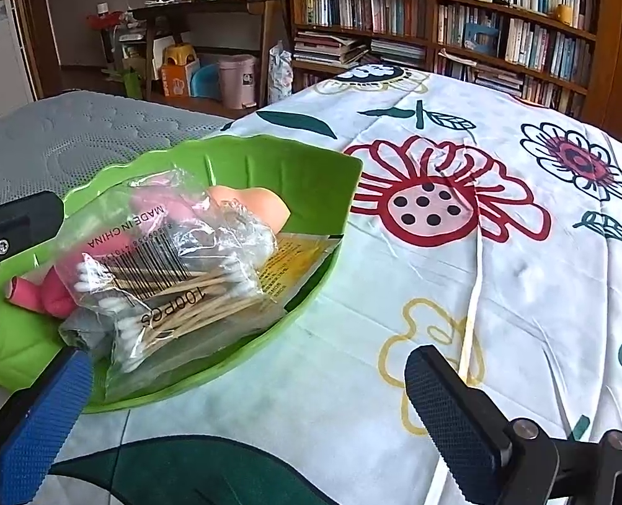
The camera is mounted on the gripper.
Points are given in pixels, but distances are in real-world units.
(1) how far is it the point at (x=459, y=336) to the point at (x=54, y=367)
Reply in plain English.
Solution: Somewhere around 18.9 cm.
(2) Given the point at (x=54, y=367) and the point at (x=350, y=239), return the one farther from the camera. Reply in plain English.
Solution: It's the point at (x=350, y=239).
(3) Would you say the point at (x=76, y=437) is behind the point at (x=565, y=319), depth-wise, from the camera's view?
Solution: No.
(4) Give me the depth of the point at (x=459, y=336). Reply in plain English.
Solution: Roughly 19.6 cm.
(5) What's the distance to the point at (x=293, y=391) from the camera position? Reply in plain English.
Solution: Somewhere near 17.2 cm.
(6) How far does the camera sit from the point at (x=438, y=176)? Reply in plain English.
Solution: I'd say 30.5 cm.
